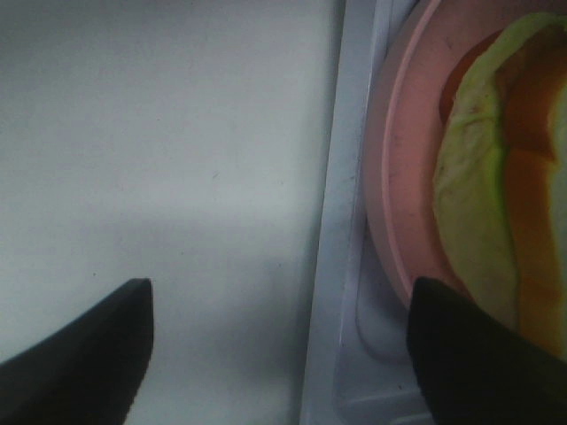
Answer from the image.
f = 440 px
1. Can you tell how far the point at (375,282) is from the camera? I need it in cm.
About 22.0 centimeters from the camera.
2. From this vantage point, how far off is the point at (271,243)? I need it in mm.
It's roughly 245 millimeters from the lens.
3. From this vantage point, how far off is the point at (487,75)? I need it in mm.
Around 207 millimeters.
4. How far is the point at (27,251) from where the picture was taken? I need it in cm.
The point at (27,251) sits about 19.9 centimeters away.
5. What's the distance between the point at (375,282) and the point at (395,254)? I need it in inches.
That's roughly 1.5 inches.
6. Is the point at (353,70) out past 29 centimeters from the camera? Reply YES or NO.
NO
